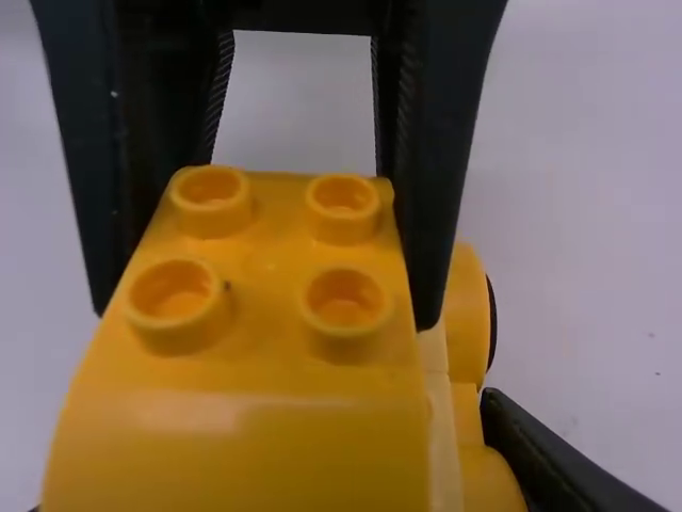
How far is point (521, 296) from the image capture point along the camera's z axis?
123 millimetres

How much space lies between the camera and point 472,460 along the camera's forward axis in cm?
6.4

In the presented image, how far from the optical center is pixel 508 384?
10.7cm

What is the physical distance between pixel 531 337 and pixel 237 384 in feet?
0.325

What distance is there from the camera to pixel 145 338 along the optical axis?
0.126 feet

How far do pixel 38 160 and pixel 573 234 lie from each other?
19.8cm

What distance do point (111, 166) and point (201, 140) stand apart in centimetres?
3.6

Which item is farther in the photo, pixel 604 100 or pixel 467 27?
pixel 604 100

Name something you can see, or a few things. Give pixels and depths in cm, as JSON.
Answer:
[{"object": "brick", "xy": [266, 288], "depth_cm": 4.6}]

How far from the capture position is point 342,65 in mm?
202

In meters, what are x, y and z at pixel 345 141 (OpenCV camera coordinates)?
(0.001, -0.048, 0.166)

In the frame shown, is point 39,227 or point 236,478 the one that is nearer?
point 236,478

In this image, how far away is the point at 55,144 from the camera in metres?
0.166

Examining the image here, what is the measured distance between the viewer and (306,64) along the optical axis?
20.2cm

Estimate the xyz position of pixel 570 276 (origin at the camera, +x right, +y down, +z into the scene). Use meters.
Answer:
(0.070, 0.005, 0.127)

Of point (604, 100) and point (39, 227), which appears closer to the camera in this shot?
point (39, 227)

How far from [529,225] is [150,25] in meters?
0.123

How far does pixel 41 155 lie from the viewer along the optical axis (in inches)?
6.38
